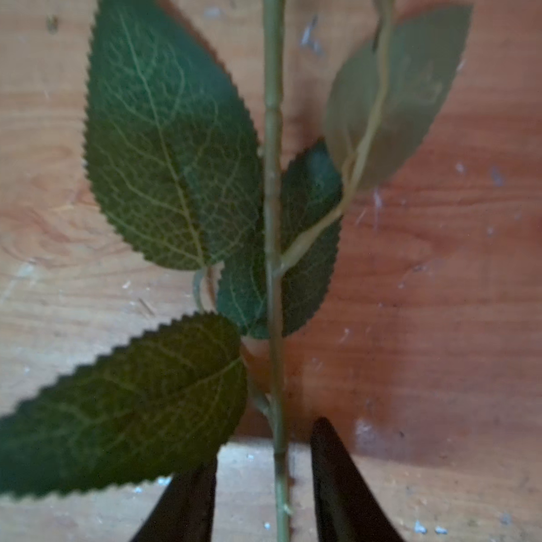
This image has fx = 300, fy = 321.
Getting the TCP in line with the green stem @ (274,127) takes 0 cm right and 8 cm up.
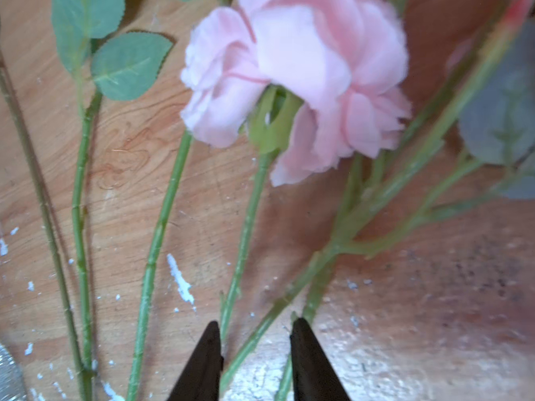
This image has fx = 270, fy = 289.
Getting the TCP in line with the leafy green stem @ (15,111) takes 18 cm left and 4 cm up.
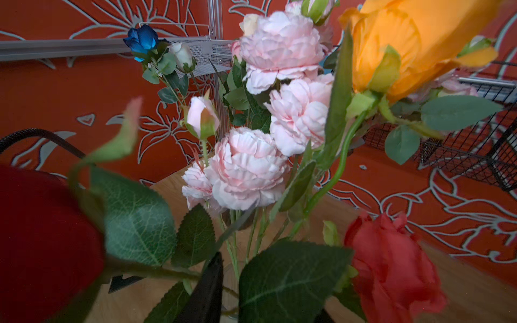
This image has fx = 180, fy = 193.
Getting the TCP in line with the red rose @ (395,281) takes 9 cm right and 3 cm down.
